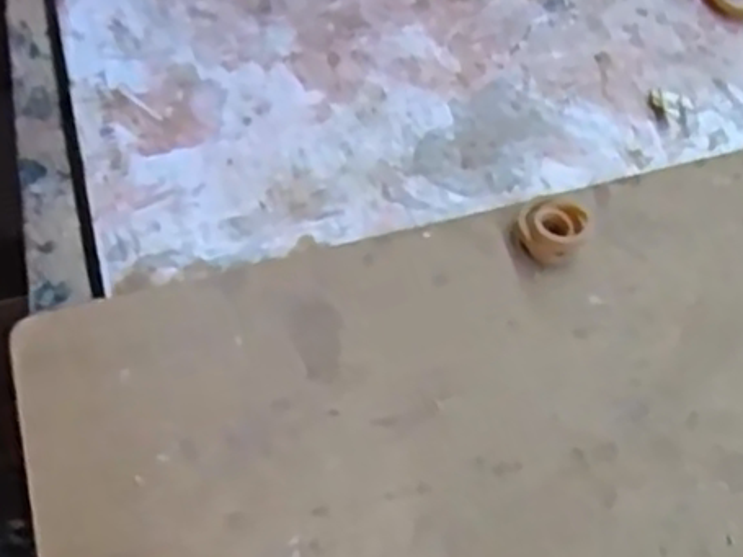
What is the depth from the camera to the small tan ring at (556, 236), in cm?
30.7
